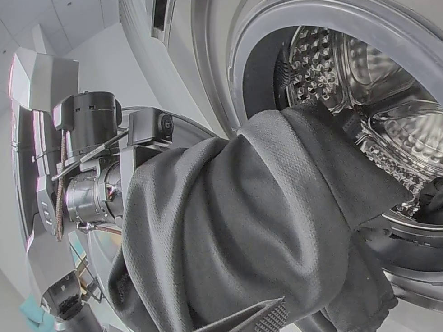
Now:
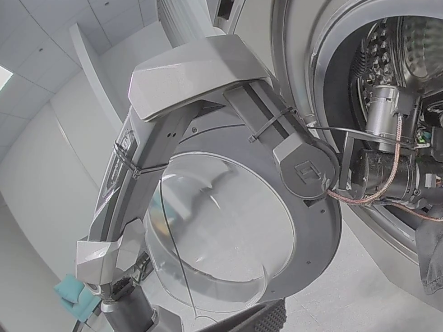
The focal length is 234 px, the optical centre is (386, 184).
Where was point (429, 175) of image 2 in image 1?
moved
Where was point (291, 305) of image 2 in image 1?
hidden
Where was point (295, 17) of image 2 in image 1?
[214, 29]
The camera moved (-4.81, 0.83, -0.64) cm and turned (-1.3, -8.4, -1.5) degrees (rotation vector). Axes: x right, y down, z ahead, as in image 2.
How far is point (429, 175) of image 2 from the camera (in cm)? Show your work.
Same point in image 1: it moved, so can't triangulate
Depth ≈ 24.2 cm
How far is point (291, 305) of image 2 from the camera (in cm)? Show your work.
Same point in image 1: hidden, so can't triangulate
Depth ≈ 74.1 cm
